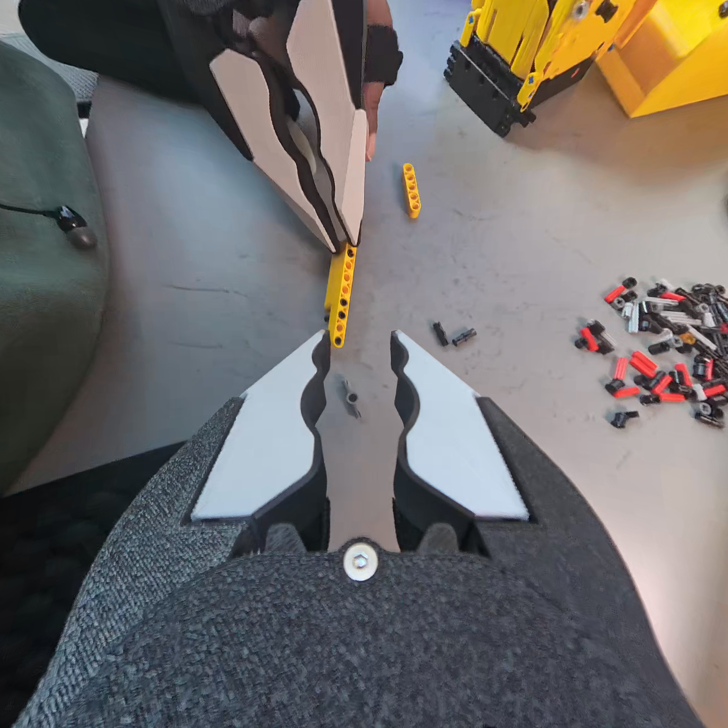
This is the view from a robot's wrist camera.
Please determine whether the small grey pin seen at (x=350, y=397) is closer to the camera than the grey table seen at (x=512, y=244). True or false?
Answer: True
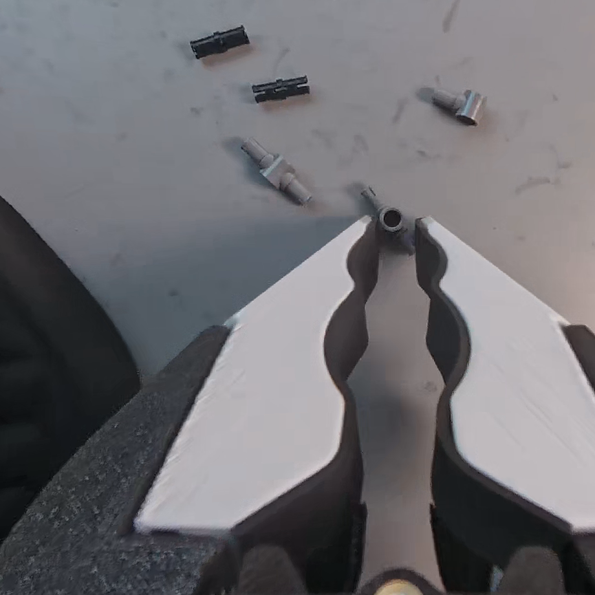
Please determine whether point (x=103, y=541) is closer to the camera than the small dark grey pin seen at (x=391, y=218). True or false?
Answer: True
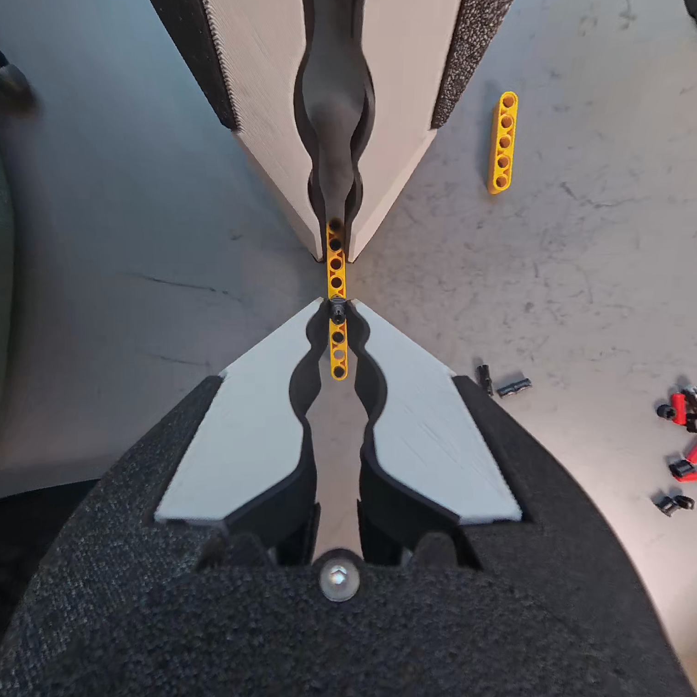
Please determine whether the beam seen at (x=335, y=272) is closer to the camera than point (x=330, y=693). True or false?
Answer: False
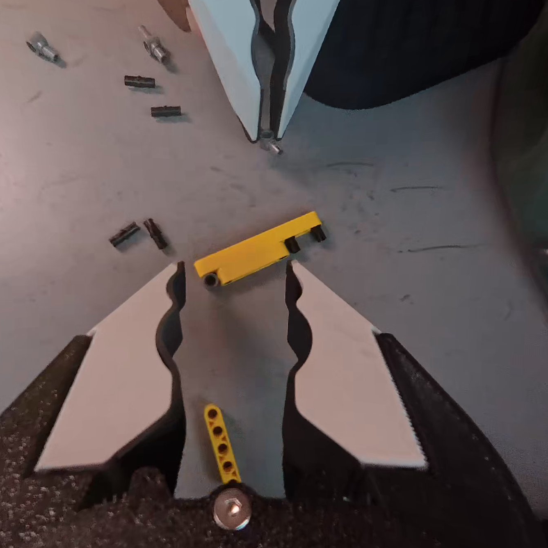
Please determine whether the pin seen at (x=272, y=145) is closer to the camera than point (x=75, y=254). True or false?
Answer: False
